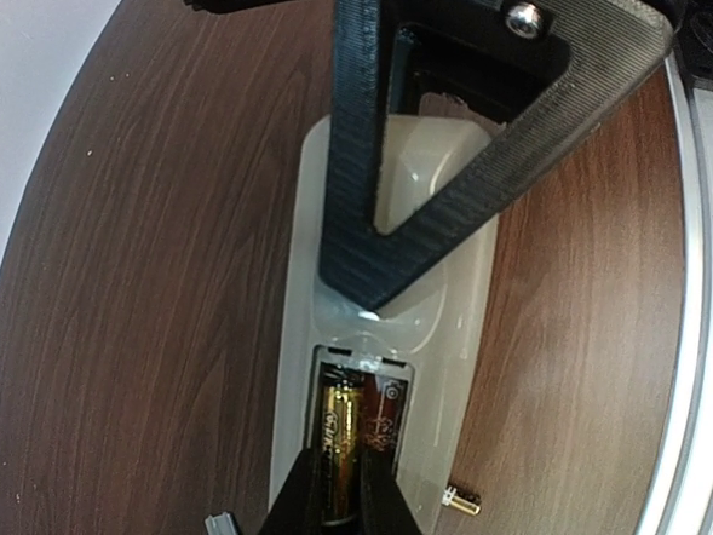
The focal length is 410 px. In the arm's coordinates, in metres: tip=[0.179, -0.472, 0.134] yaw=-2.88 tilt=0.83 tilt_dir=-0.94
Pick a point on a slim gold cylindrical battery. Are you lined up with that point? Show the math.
Slim gold cylindrical battery: pixel (340, 384)
Where the gripper would land, going straight down: (340, 467)
Error right in the picture ≈ 0.004 m
Error up in the picture ≈ 0.022 m
Picture right, in the arm's axes = (cos(yaw), sin(yaw)) = (cos(-2.88), sin(-2.88)) = (-0.966, -0.259)
Picture up, in the arm's axes = (-sin(yaw), cos(yaw)) = (0.259, -0.966)
Move = error right · picture right + error up · picture up = 0.004 · (-0.966, -0.259) + 0.022 · (0.259, -0.966) = (0.002, -0.022) m
Goal = tip + move = (0.179, -0.472) + (0.002, -0.022) = (0.181, -0.494) m
Length of the move = √(0.002² + (-0.022)²) = 0.022 m
Lined up (within 0.02 m)? 0.022 ≥ 0.02, so no
